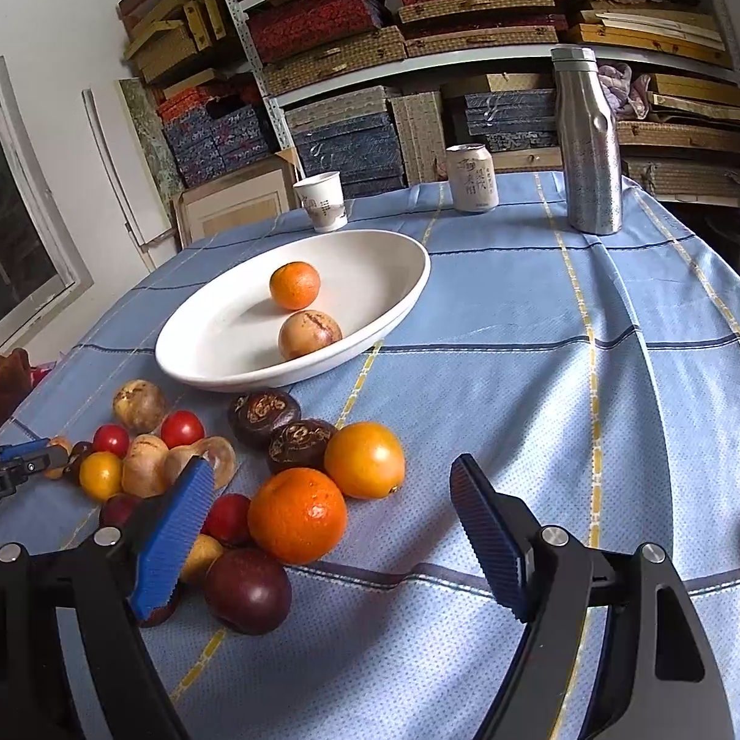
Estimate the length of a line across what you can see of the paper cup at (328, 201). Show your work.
True size ~ 6.1 cm
Edges: (303, 208), (343, 198)
Apparent size = sqrt((343 - 303)**2 + (208 - 198)**2) = 41 px
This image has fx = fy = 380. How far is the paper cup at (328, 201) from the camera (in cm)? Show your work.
Distance from the camera = focal length * true size / apparent size = 380 * 6.1 / 41 = 56.5 cm
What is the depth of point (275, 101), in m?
1.190
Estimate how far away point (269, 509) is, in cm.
14.9
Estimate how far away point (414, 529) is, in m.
0.159
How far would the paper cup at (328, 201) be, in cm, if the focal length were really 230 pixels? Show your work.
Distance from the camera = focal length * true size / apparent size = 230 * 6.1 / 41 = 34.2 cm
